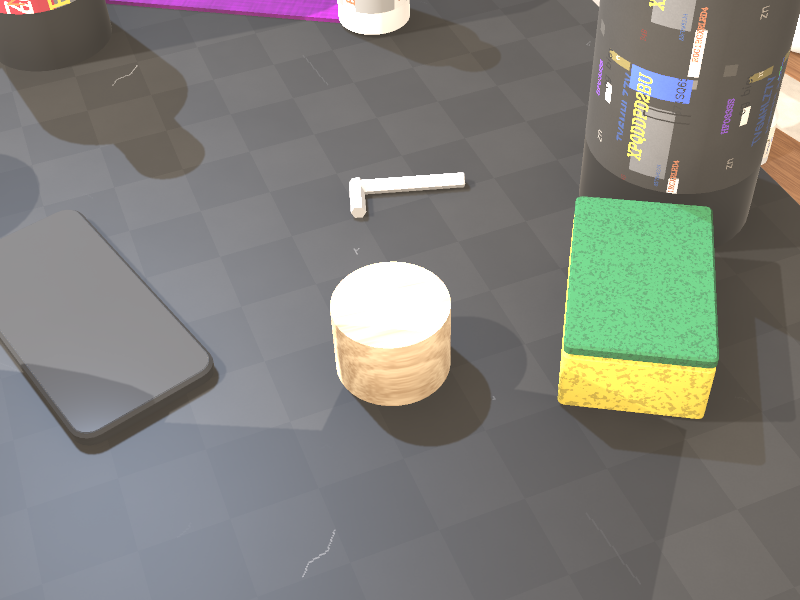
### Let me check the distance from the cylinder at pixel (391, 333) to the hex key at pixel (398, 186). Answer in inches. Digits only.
5.6

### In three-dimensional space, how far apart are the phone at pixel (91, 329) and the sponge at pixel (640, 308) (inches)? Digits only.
9.9

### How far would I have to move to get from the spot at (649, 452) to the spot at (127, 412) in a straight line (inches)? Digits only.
8.9

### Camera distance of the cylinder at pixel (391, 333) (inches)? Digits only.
18.7

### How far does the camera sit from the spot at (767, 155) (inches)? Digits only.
80.0

